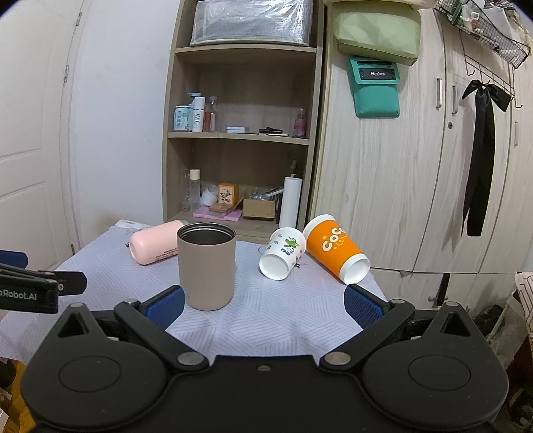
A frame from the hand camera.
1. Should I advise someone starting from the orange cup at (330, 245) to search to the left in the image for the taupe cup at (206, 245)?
yes
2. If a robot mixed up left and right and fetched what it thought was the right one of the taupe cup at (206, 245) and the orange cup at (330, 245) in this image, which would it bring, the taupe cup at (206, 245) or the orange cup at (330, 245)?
the taupe cup
